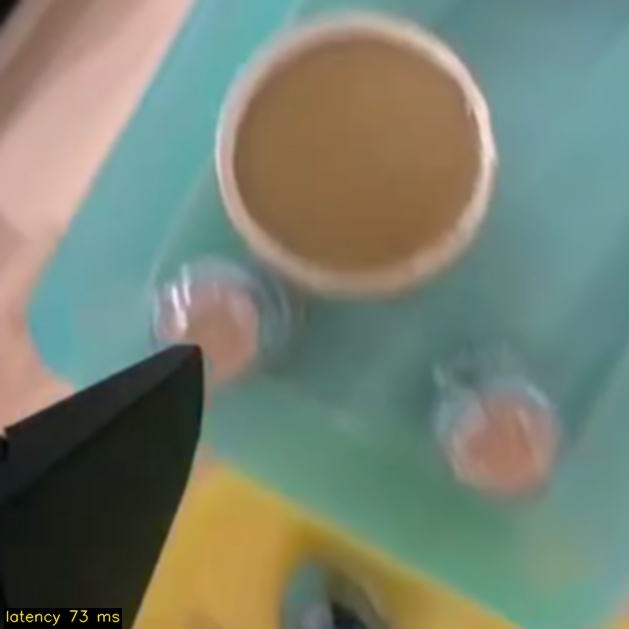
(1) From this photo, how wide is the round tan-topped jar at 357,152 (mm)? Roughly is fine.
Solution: 58 millimetres
